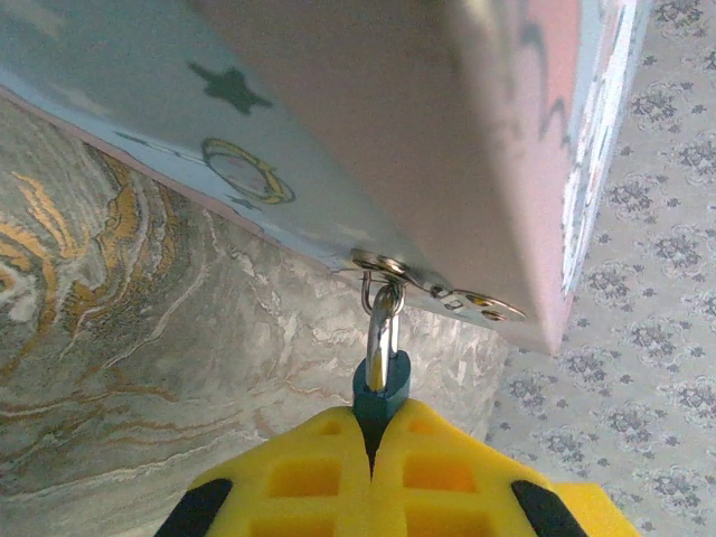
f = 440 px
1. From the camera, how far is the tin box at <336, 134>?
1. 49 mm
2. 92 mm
1
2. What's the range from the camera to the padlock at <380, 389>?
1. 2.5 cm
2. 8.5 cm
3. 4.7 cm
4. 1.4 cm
2
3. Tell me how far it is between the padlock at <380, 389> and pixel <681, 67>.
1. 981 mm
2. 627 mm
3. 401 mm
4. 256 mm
2
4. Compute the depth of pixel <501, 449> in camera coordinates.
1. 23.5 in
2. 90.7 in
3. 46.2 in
1
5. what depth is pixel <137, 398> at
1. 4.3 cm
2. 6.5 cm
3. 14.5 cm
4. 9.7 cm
4
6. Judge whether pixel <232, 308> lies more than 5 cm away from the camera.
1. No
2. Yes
2
